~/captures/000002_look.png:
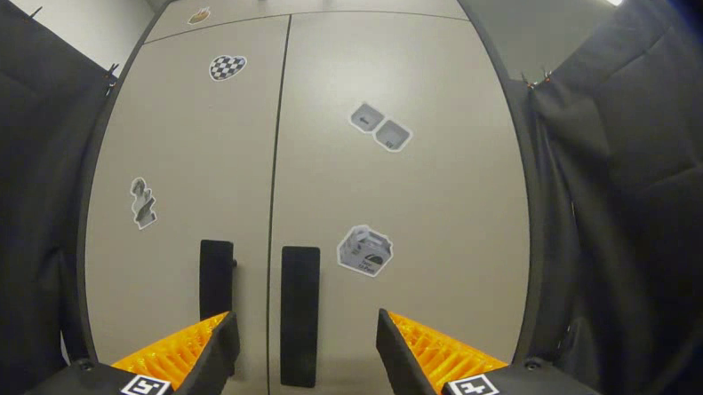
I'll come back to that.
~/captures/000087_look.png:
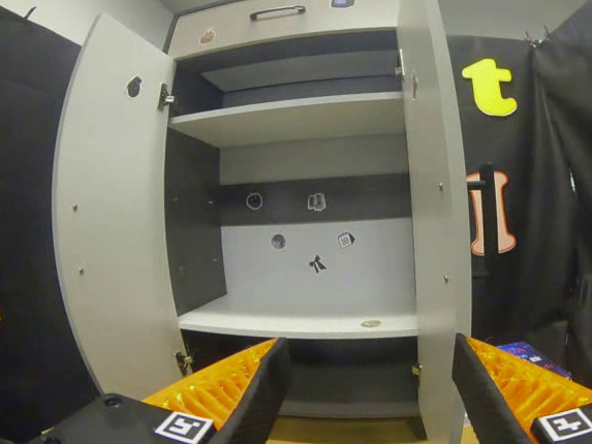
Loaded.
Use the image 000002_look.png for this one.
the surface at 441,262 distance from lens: 247 millimeters
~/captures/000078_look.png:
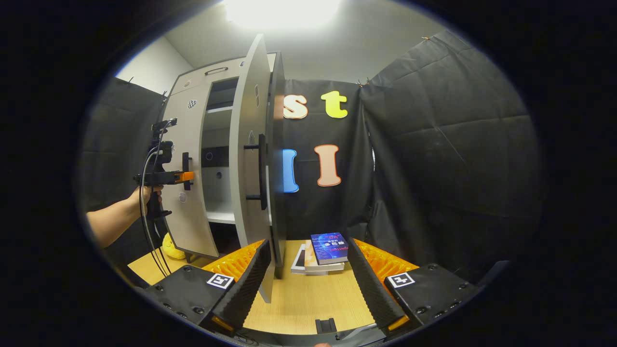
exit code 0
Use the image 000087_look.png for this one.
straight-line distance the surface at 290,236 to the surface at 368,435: 618 millimeters
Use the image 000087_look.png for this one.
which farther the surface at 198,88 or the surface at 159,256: The surface at 198,88
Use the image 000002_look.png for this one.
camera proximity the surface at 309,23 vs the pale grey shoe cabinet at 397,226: The pale grey shoe cabinet at 397,226
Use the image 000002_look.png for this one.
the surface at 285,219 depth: 254 millimeters
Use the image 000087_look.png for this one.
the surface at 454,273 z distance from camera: 265 millimeters
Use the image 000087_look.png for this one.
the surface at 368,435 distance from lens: 591 millimeters
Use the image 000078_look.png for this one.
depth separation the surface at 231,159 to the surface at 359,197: 872 millimeters
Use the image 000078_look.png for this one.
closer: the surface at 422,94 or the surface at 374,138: The surface at 422,94
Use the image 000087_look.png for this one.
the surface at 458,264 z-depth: 257 millimeters
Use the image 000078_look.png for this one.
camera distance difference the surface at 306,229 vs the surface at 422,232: 490 millimeters
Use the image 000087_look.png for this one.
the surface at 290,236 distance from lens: 925 millimeters
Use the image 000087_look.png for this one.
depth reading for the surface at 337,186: 887 millimeters
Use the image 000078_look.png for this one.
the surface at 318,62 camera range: 1062 millimeters
